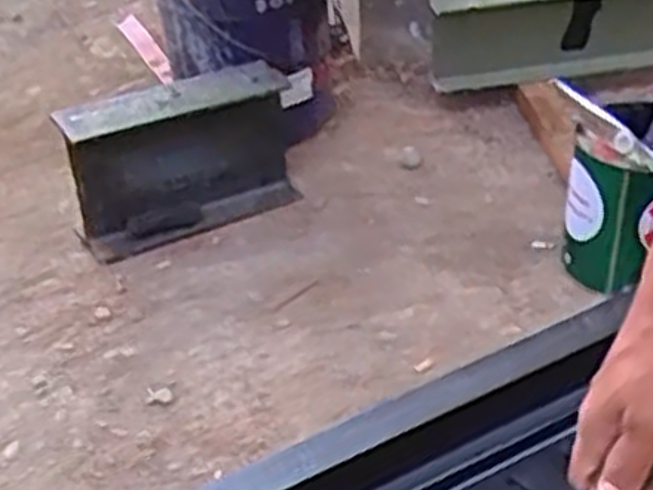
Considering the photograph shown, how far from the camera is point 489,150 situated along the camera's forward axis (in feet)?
5.676

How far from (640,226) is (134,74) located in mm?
1125

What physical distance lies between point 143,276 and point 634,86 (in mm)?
936

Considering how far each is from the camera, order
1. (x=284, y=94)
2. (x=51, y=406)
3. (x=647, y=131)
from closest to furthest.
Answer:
(x=51, y=406) → (x=647, y=131) → (x=284, y=94)

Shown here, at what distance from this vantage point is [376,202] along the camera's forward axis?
1.660 metres

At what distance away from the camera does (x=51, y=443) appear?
124.7cm

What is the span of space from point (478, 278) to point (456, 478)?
436 mm

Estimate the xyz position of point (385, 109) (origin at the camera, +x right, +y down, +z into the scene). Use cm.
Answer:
(10.7, -24.2, 188.6)

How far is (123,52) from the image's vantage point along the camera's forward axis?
2147mm

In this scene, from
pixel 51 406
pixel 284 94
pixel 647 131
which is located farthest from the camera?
pixel 284 94

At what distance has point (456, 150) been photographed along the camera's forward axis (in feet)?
5.734

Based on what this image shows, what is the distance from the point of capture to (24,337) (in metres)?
1.415

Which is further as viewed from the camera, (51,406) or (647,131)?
(647,131)

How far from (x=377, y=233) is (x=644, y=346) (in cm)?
104.0

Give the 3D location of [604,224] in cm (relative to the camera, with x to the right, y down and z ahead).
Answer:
(36.6, -2.6, 134.2)

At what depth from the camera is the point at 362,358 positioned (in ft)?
4.350

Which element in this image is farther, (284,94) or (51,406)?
(284,94)

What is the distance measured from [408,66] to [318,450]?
110.5 centimetres

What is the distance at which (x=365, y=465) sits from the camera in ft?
3.443

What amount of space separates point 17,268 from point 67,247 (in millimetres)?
80

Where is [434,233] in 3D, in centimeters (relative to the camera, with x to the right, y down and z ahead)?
(16.4, -1.6, 156.3)

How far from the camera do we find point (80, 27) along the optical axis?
7.523ft
